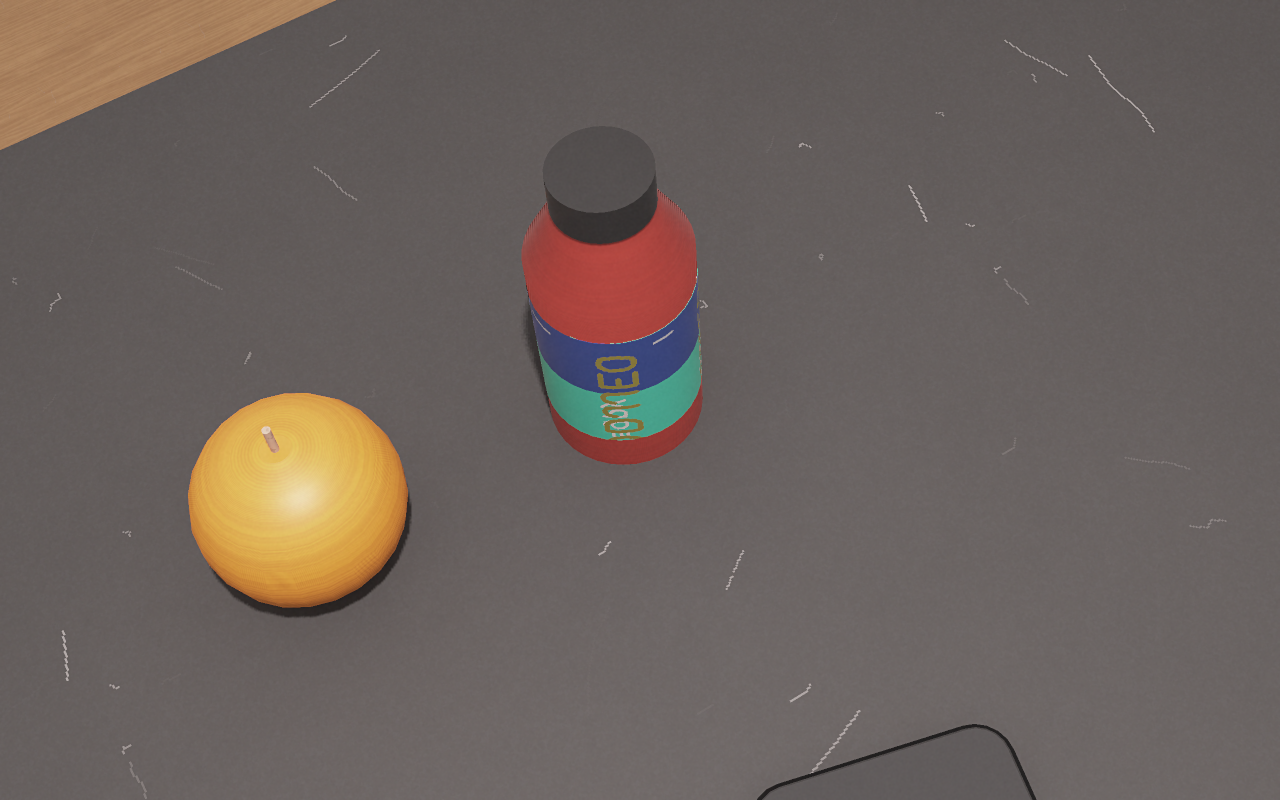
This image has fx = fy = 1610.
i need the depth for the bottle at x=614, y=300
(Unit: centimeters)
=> 43.9 centimetres
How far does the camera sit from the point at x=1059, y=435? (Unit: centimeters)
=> 50.5 centimetres
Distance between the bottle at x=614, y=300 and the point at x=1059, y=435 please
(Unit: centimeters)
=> 15.8 centimetres
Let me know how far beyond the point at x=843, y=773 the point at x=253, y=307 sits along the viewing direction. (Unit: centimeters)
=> 10.8 centimetres
